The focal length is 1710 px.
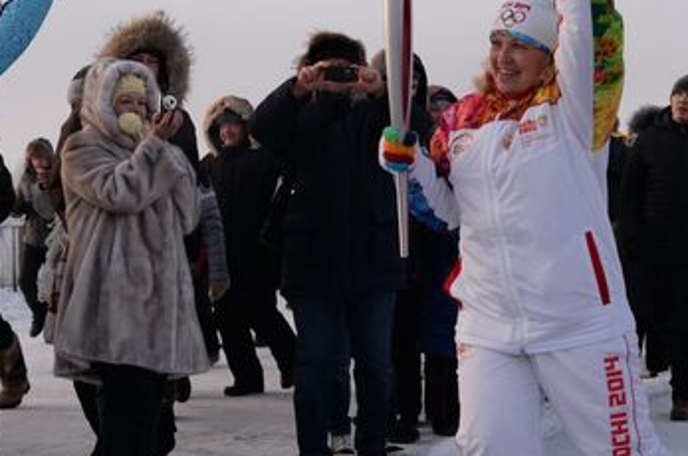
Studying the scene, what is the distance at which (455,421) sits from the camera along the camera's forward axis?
880 cm

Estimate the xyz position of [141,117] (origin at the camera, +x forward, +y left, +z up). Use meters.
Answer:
(6.58, 0.78, 0.42)

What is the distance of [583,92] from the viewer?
14.8 feet

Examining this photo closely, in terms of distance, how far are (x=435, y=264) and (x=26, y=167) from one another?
13.9 ft

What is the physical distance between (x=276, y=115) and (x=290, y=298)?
0.79 meters

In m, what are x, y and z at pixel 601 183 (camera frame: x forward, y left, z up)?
(4.67, -0.71, 0.12)

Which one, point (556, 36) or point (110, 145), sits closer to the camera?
point (556, 36)

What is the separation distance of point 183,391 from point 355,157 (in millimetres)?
3131

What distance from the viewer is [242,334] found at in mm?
10944

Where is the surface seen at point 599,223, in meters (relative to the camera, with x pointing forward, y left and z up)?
(4.60, -0.69, 0.01)

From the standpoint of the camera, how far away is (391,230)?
7.47m

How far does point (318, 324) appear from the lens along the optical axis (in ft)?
24.0

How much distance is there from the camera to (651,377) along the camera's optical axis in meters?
11.5

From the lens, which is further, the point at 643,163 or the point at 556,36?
the point at 643,163

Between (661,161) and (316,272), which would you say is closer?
(316,272)

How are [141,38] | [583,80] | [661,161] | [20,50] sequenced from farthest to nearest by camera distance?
[661,161], [141,38], [20,50], [583,80]

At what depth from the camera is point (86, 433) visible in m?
8.91

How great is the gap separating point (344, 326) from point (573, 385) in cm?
298

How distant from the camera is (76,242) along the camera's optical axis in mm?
6643

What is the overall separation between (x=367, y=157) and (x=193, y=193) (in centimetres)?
96

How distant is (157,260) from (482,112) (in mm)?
2163

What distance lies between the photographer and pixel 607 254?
457 centimetres

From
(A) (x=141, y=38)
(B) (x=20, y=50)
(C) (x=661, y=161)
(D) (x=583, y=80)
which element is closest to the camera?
(D) (x=583, y=80)
